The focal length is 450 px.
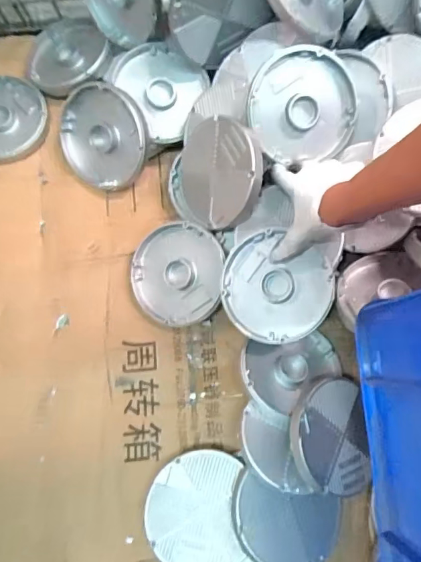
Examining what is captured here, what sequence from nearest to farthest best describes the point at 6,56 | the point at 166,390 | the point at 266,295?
the point at 266,295
the point at 166,390
the point at 6,56

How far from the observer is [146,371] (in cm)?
63.5

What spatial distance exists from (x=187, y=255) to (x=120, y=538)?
0.372 meters

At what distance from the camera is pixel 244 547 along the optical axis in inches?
19.59

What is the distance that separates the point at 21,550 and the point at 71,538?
6.0 cm

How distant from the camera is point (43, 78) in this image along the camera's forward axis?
29.56 inches

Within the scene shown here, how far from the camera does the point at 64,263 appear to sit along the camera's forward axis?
26.98 inches

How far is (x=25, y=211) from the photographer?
2.370ft

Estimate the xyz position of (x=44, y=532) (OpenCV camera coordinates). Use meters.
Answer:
(-0.204, 0.314, 0.578)

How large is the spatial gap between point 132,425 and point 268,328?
228 millimetres

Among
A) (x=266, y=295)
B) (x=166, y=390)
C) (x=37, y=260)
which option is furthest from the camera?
(x=37, y=260)

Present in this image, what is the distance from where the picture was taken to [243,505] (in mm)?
508

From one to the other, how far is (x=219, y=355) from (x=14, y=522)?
32.7 centimetres

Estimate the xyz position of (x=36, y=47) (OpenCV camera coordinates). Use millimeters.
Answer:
(-268, -365, 770)

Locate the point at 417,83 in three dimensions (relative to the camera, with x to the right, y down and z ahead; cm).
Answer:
(27.0, -25.6, 57.3)

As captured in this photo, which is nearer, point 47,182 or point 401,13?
point 401,13

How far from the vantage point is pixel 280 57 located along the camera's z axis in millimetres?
551

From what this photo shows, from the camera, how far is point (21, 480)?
60.3cm

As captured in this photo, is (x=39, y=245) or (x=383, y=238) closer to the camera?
(x=383, y=238)

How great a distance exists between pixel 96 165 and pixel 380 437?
540mm

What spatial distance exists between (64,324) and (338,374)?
38.7 centimetres

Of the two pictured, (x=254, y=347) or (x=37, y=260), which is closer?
(x=254, y=347)

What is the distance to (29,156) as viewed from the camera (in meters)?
0.730
